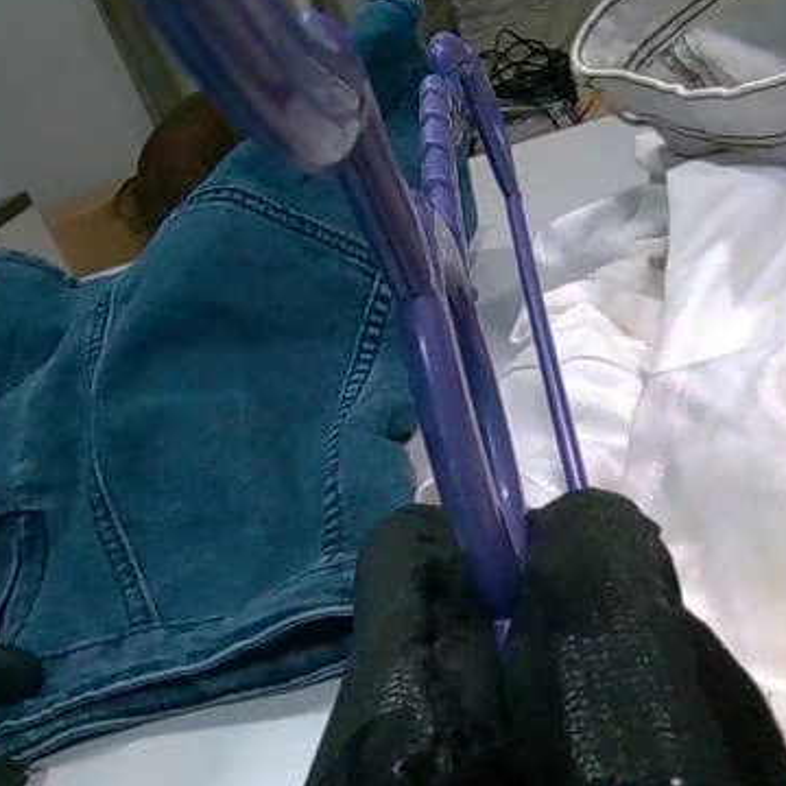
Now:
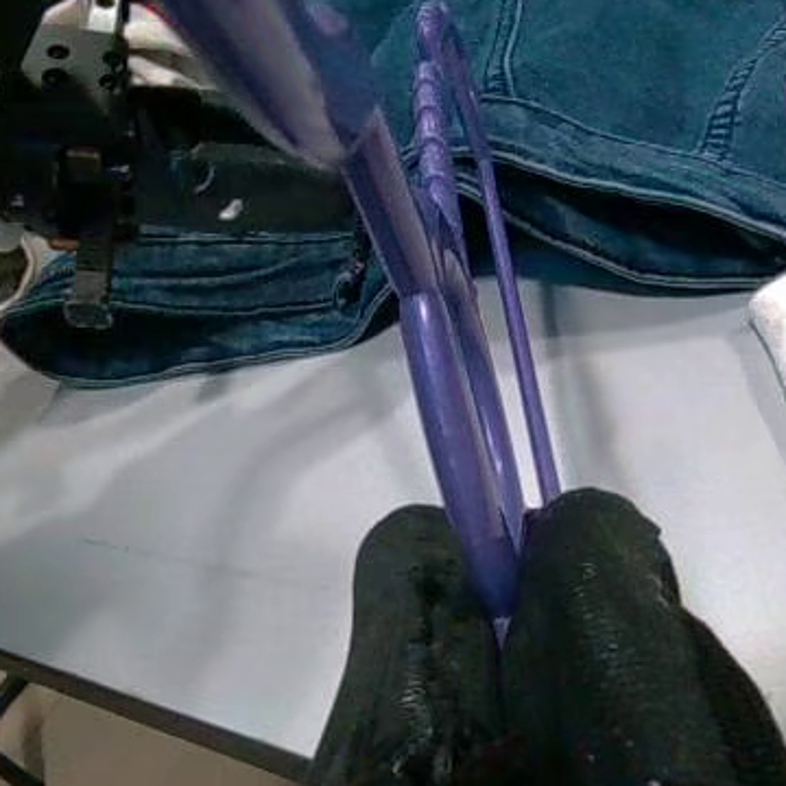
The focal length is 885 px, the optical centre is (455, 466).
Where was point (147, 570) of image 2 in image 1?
out of view
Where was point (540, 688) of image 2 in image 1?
on the gripper
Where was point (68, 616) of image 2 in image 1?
out of view
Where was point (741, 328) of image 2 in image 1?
hidden
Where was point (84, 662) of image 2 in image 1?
out of view
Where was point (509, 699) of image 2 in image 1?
on the gripper
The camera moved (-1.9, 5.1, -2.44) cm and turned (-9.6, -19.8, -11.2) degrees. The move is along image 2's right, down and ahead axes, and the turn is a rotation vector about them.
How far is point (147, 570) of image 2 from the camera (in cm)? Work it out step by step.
In image 1: out of view, so can't triangulate
Estimated depth ≈ 25.6 cm
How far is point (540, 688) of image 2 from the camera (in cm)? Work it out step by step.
In image 1: it moves with the camera, so can't triangulate
Estimated depth ≈ 6.8 cm
